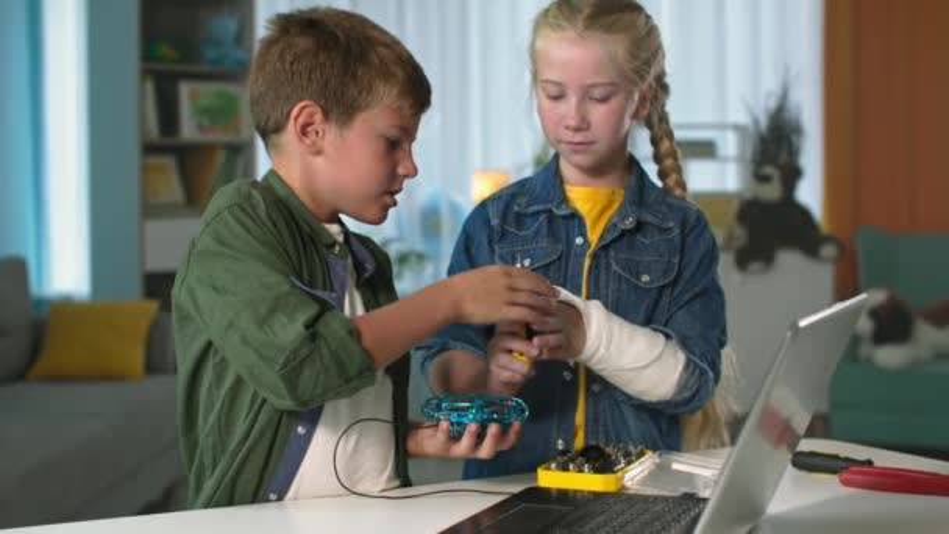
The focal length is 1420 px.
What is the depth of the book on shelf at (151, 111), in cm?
572.7
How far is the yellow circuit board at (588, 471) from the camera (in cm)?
146.4
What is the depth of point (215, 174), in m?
5.988
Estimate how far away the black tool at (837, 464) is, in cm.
160.8
